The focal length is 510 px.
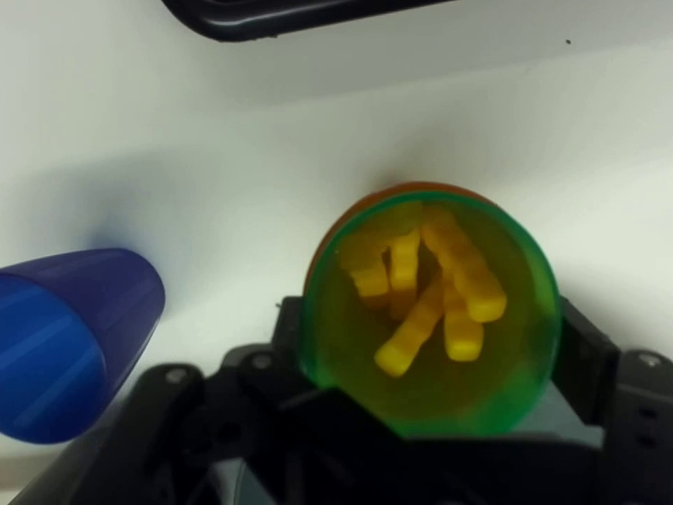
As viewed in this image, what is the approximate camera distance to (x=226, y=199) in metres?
0.26

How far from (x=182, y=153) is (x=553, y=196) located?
0.18 meters

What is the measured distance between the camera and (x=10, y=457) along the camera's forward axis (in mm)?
338

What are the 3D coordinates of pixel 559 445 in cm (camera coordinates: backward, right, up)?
(-9.6, 4.1, -3.5)

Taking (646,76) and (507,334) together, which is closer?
(507,334)

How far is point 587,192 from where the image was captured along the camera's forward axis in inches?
9.30

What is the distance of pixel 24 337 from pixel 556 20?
288 mm

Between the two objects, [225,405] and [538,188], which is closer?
[225,405]

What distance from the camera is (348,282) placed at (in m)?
0.20

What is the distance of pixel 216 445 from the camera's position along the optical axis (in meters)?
0.11

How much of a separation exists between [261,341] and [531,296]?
0.16 m

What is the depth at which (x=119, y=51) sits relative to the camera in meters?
0.24

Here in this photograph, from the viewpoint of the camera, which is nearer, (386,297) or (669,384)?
(669,384)

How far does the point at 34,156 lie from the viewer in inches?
10.51

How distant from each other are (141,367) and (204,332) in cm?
4.9

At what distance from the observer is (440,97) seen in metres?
0.23

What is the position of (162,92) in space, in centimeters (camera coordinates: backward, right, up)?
(-24.7, -8.4, 7.8)
